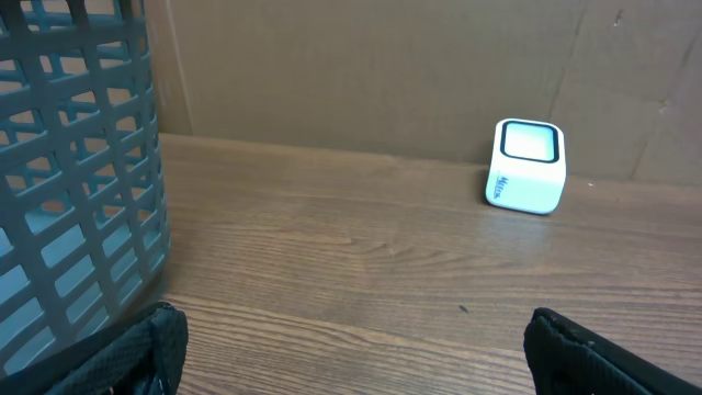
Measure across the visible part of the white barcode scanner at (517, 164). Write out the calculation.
Actual size ≈ 9.0 cm
Opposite edges: (491, 160), (566, 172)
Size in pixels = sqrt((566 - 491)^2 + (172 - 160)^2) = 76 px
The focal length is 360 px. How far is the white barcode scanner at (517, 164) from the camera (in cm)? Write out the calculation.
Depth = focal length * actual size / size in pixels = 360 * 9.0 / 76 = 42.6 cm
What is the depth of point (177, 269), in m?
0.355
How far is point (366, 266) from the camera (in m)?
0.367
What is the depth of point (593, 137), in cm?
54.4
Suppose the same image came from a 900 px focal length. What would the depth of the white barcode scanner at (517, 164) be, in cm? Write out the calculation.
Depth = focal length * actual size / size in pixels = 900 * 9.0 / 76 = 106.6 cm
